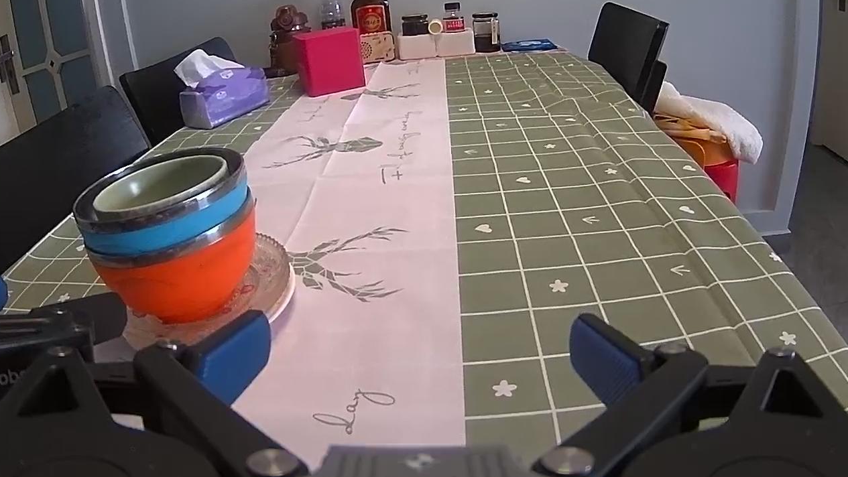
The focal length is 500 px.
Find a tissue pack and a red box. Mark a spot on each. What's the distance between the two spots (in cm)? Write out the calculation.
Tissue pack: pixel (222, 96), depth ≈ 87.2 cm
Red box: pixel (330, 56), depth ≈ 97.0 cm
Offset in the image plane ≈ 21.0 cm
Depth offset = 97.0 − 87.2 = 9.8 cm
Straight-line distance = √(offset in the image plane² + depth offset²) = √(21.0² + 9.8²) = 23.2 cm
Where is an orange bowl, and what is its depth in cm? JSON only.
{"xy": [189, 286], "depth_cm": 29.5}
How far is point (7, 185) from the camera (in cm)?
50.3
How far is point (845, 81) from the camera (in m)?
1.99
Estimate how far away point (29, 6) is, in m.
1.43
